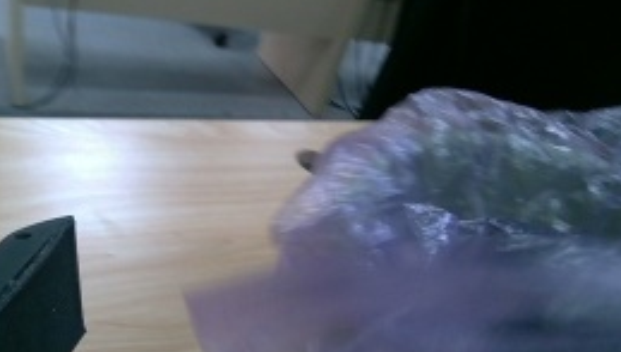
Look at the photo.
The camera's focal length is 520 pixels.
Question: Depth reading at pixel [8, 13]? Report lengths in inches.
Answer: 58.4

Question: Pixel [104, 312] or pixel [65, 27], which one's closer?
Answer: pixel [104, 312]

Question: I'd like to know the distance between pixel [8, 13] and pixel [104, 312]. Report lengths in inches.
Answer: 59.6

Question: How much more distant from the viewpoint is pixel [214, 178] than pixel [89, 319]? Report lengths in inches.
Answer: 6.6

Question: Please compute the straight-line distance between pixel [214, 178] and pixel [65, 27]. Report lengths in inches.
Answer: 75.8

Question: how far away is pixel [231, 278] from the camera in this shot
Report lengths in inches.
Answer: 15.0

